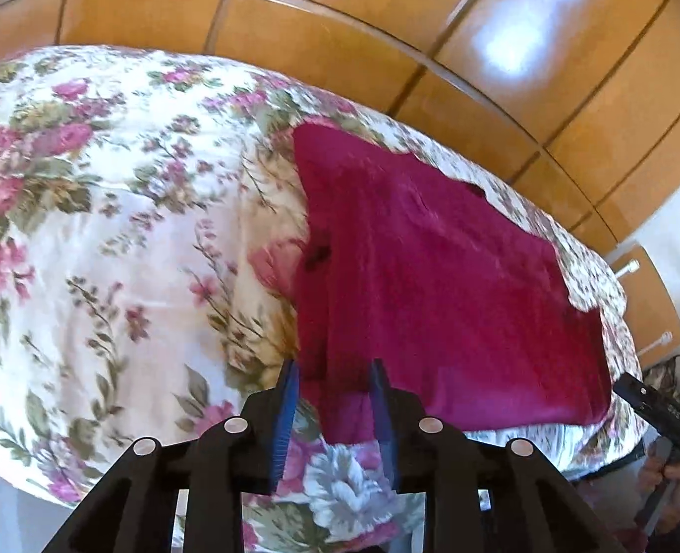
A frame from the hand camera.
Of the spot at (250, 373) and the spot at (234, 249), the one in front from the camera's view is the spot at (250, 373).
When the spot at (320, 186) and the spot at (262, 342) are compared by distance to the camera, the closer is the spot at (262, 342).
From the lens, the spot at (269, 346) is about 0.16 metres away.
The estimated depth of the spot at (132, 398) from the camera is 0.11 metres.
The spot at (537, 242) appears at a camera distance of 0.40 metres.
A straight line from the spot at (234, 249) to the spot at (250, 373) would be 0.08 metres long.
